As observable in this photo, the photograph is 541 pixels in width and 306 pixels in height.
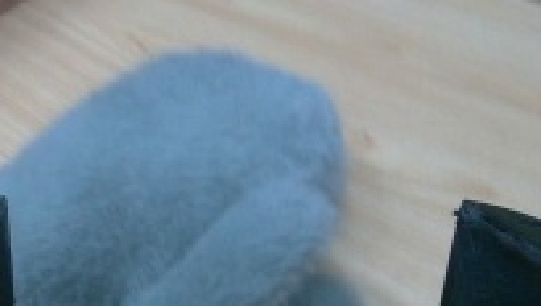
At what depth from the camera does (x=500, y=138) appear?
255 millimetres

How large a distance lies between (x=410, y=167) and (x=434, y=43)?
8.7 cm

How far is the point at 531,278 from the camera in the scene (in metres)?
0.082

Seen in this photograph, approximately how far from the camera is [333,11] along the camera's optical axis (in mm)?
319

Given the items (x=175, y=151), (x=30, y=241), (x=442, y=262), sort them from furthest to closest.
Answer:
(x=442, y=262) → (x=175, y=151) → (x=30, y=241)

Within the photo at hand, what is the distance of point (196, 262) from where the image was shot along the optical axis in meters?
0.146

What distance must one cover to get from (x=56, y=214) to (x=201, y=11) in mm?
195

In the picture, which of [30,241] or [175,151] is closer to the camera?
[30,241]

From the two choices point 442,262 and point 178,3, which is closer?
point 442,262

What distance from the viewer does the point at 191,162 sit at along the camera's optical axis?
16.4 cm

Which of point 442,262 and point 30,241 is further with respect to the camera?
point 442,262

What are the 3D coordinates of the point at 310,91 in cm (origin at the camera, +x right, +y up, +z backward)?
(1.2, 1.9, -19.1)

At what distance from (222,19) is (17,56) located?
0.110 meters

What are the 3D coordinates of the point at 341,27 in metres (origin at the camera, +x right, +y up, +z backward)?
(0.034, 0.063, -0.309)

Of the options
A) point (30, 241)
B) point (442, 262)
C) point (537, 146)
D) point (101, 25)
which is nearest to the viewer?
point (30, 241)

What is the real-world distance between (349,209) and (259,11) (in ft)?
0.458

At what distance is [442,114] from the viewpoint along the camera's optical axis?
265 mm

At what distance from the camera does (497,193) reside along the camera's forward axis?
0.765 feet

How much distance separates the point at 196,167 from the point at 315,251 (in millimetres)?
41

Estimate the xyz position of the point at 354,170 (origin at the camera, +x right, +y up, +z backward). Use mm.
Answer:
(33, -7, -239)

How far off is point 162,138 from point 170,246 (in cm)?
3.5

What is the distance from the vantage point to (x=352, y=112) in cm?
26.4

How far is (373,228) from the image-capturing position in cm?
21.9
